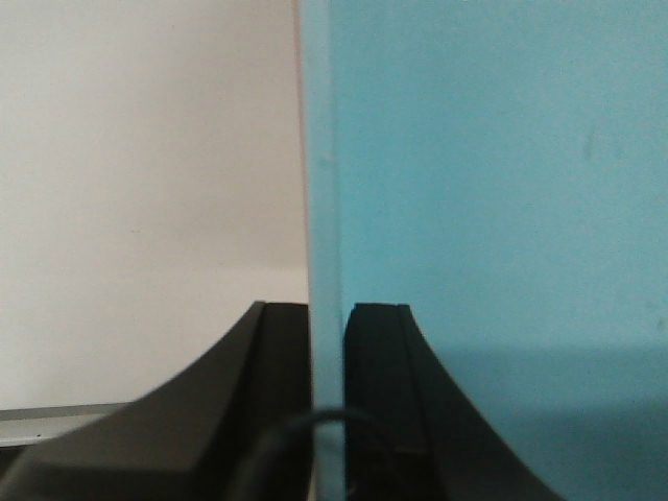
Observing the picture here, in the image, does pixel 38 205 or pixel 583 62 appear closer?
pixel 583 62

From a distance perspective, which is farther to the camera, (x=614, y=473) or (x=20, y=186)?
(x=20, y=186)

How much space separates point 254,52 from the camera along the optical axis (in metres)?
0.250

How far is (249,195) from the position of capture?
0.263 metres

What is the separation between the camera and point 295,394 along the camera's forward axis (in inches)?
3.22

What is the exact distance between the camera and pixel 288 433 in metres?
0.078

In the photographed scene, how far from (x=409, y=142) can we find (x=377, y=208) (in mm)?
24

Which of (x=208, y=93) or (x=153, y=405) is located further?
(x=208, y=93)

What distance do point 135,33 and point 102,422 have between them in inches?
8.87

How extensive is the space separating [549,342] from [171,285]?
0.182 metres

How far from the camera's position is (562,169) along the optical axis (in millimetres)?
171

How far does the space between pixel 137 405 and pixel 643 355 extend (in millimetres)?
171

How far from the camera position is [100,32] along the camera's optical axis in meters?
0.248

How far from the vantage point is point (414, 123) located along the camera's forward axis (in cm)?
16.9

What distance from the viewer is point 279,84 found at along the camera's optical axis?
9.84 inches

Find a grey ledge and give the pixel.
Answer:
[52,416]

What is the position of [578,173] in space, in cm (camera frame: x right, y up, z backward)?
(8.5, 1.8, -17.1)

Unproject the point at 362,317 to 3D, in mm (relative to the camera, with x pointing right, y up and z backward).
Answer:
(8, -18, -103)
